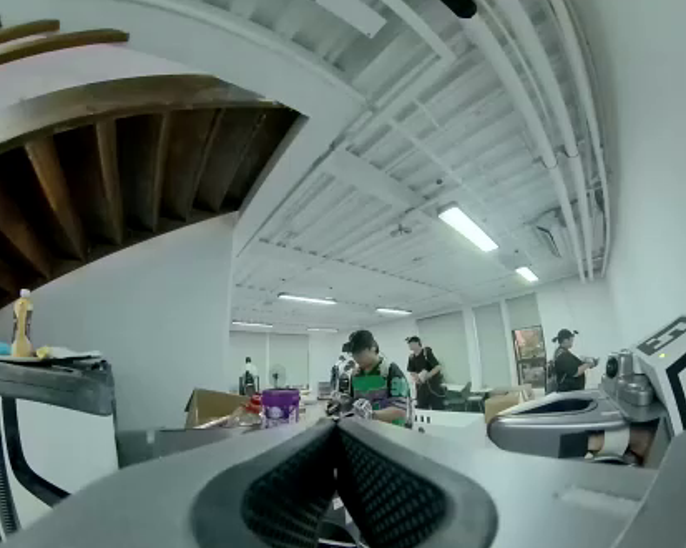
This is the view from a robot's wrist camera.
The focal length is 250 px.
### Where along the depth axis is the surface at x=459, y=337, counting from the camera?
1. 558 cm
2. 1845 cm
3. 3357 cm
4. 1015 cm
1

### Work out how far the surface at x=180, y=107 is from the camera's viewpoint.
1. 82 cm
2. 13 cm
3. 24 cm
4. 45 cm
1

### What's the camera's distance to the surface at x=251, y=100?
1. 104 cm
2. 73 cm
3. 51 cm
4. 36 cm
1

### What depth does the camera see the surface at x=155, y=273 at?
1. 346 cm
2. 161 cm
3. 746 cm
2

### What's the 3D distance the surface at x=248, y=123 to the surface at x=251, y=100?
1. 16 cm
2. 25 cm
2

### In this image, is the surface at x=369, y=261 over 900 cm away from the camera?
1. No
2. Yes
1

### The surface at x=382, y=361 is how far from the camera?
1. 172 cm
2. 99 cm
1

### What depth would a depth sensor at the camera report for the surface at x=248, y=123?
1. 27 cm
2. 126 cm
3. 274 cm
4. 58 cm
2

